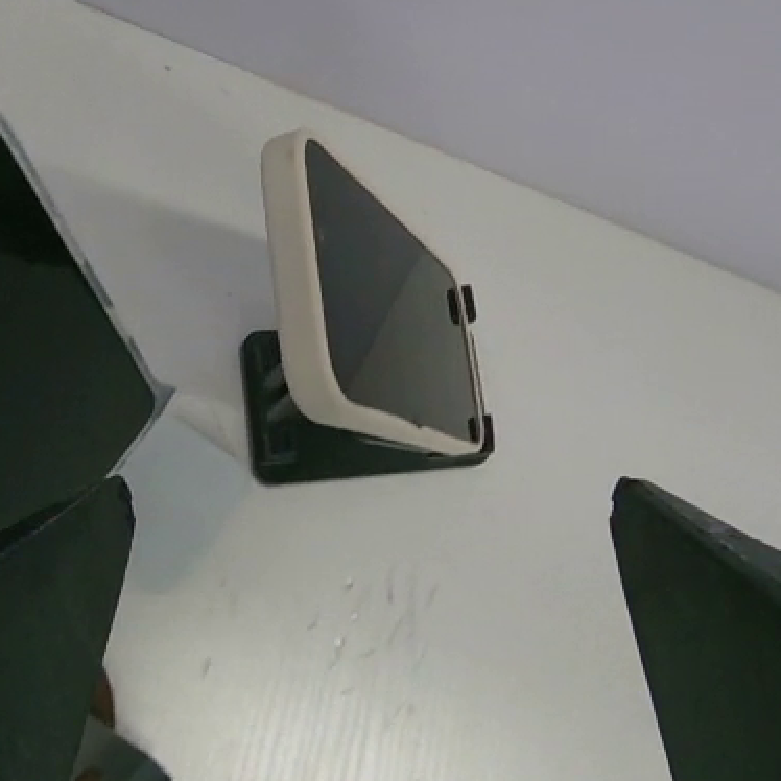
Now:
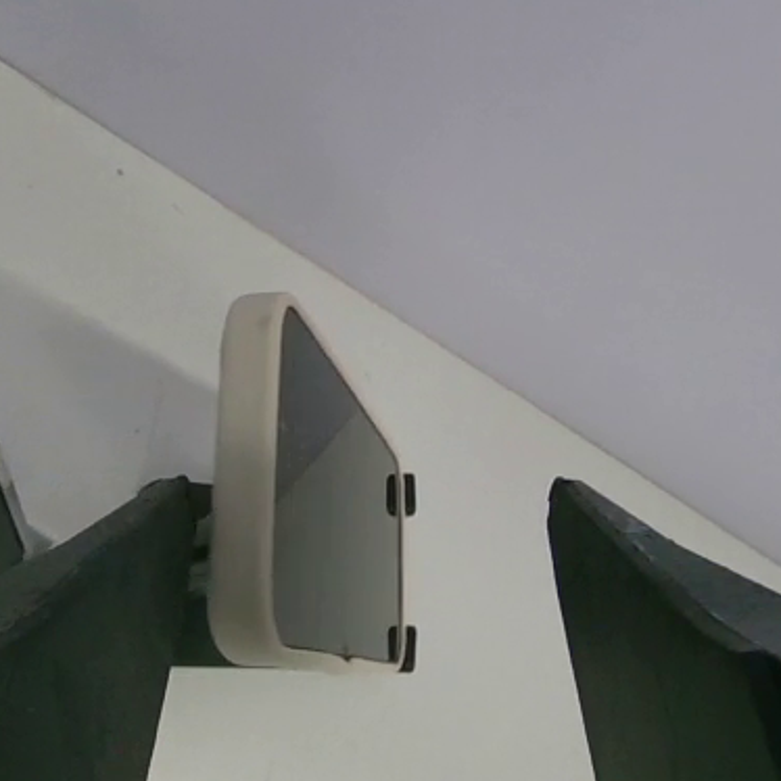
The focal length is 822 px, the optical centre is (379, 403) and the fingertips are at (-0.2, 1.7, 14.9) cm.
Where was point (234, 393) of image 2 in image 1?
[277, 222]
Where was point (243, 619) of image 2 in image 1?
[314, 390]
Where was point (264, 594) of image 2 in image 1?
[326, 370]
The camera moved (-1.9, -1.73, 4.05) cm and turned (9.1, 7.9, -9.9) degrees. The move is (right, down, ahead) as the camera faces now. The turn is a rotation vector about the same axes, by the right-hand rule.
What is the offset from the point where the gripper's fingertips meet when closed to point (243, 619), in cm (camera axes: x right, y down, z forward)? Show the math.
Same point in image 1: (314, 390)
Lens distortion: small
With the camera's turn undone = (314, 390) rotated by (-9.1, -7.9, 9.9) degrees = (189, 501)
Shift in y = 501 - 619 = -118 px
Pixels from centre = 501 - 403 = 98 px
Depth = (focal length × move down - pixels from centre × move ahead) / shift = (822 × (-1.73) - 98 × 4.05) / (-118) = (-1422.06 - 396.9) / (-118) = -1818.96 / (-118) = 15.4 cm
Right of the camera = (x - centre x) × depth / focal length = (243 - 379) × 15.4 / 822 = -2.5 cm
Down from the camera = (y - centre y) × depth / focal length = (619 - 403) × 15.4 / 822 = 4.0 cm
Offset = (right, down, depth) - fingertips = (-2.5, 4.0, 15.4) - (-0.2, 1.7, 14.9) = (-2.3, 2.3, 0.5) cm
Between the fingers? no
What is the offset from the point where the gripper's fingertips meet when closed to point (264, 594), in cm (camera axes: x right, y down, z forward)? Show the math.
Same point in image 1: (326, 370)
Lens distortion: small
With the camera's turn undone = (326, 370) rotated by (-9.1, -7.9, 9.9) degrees = (205, 482)
Shift in y = 482 - 594 = -112 px
Pixels from centre = 482 - 403 = 79 px
Depth = (focal length × move down - pixels from centre × move ahead) / shift = (822 × (-1.73) - 79 × 4.05) / (-112) = (-1422.06 - 319.95) / (-112) = -1742.01 / (-112) = 15.6 cm
Right of the camera = (x - centre x) × depth / focal length = (264 - 379) × 15.6 / 822 = -2.2 cm
Down from the camera = (y - centre y) × depth / focal length = (594 - 403) × 15.6 / 822 = 3.6 cm
Offset = (right, down, depth) - fingertips = (-2.2, 3.6, 15.6) - (-0.2, 1.7, 14.9) = (-2.0, 1.9, 0.7) cm
Between the fingers? maybe
